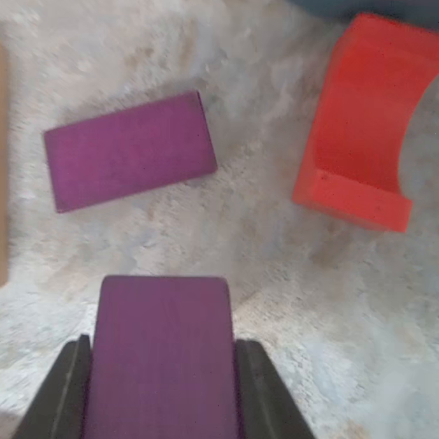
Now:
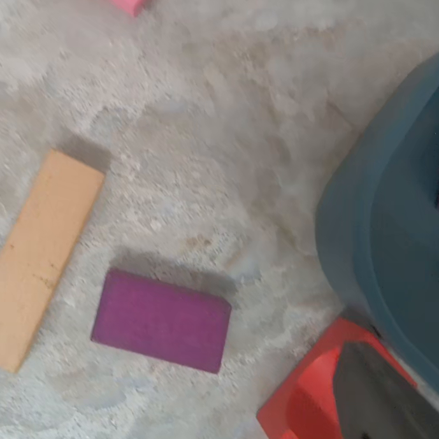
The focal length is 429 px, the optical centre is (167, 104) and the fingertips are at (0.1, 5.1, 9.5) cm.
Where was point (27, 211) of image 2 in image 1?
out of view
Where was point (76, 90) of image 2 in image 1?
out of view
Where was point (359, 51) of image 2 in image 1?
out of view
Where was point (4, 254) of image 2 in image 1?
out of view
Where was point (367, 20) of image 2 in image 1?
out of view
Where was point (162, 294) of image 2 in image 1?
[114, 121]
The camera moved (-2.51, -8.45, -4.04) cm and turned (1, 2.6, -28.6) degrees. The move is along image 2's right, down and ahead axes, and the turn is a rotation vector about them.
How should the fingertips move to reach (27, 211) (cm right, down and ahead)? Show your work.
In image 1: out of view, so can't triangulate
Depth by eye ≈ 19.8 cm
Right of the camera ≈ -6.5 cm
Down from the camera ≈ 4.6 cm
Offset = (right, down, depth) − fingertips = (-6.5, 4.6, 19.8) − (0.1, 5.1, 9.5) = (-6.6, -0.5, 10.3) cm
Would closing now pinch that exact spot? no
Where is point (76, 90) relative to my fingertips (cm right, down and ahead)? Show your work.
In image 1: out of view, so can't triangulate
Depth by eye ≈ 22.4 cm
Right of the camera = (x − centre x) × depth / focal length = (76 − 167) × 22.4 / 429 = -4.8 cm
Down from the camera = (y − centre y) × depth / focal length = (90 − 104) × 22.4 / 429 = -0.7 cm
Offset = (right, down, depth) − fingertips = (-4.8, -0.7, 22.4) − (0.1, 5.1, 9.5) = (-4.9, -5.8, 12.9) cm
Would closing now pinch that exact spot? no
